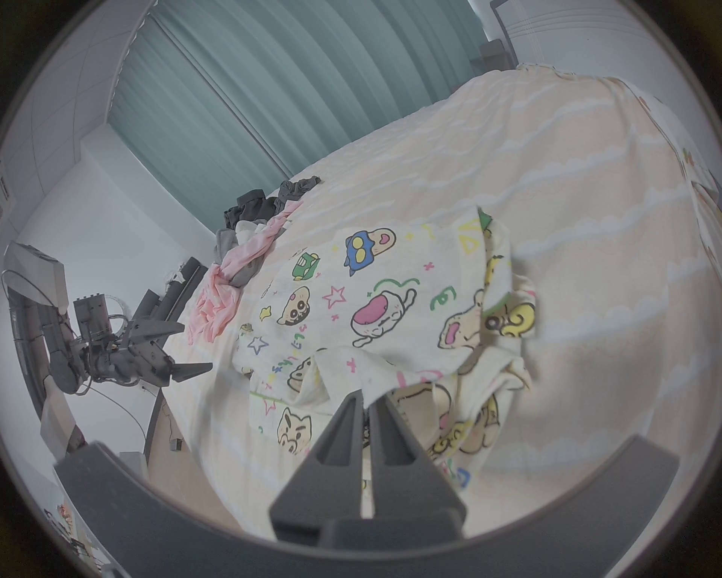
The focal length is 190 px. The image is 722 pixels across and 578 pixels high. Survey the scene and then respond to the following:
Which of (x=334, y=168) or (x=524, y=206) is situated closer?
(x=524, y=206)

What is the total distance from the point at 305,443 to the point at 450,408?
109 millimetres

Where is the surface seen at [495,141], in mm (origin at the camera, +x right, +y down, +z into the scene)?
(191, -209, 200)

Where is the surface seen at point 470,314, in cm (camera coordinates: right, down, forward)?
(5.8, 1.3, 9.3)

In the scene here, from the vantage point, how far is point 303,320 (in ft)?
0.610

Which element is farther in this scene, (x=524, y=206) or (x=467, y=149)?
(x=467, y=149)

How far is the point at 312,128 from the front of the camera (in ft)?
3.719

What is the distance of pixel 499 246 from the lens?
9.3cm

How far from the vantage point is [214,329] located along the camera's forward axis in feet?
1.205

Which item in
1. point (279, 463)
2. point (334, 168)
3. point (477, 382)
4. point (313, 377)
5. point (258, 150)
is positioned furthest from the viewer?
point (258, 150)

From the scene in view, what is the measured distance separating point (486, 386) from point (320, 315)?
0.142 meters

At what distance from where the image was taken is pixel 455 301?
0.105m

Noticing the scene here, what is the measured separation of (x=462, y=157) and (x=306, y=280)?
0.293 m

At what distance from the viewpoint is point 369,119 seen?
3.420 ft

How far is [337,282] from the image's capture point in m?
0.182

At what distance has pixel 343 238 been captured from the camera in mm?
189

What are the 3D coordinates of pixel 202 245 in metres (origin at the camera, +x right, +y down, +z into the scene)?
(-2.070, -0.577, 2.078)

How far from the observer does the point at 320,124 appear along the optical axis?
1106mm

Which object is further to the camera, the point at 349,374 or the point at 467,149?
the point at 467,149

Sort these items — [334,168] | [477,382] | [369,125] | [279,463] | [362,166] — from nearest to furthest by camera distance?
[477,382] < [279,463] < [362,166] < [334,168] < [369,125]

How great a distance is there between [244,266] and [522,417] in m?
0.518

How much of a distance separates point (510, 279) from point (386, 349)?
8.2 cm

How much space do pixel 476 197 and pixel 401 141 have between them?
1.189ft
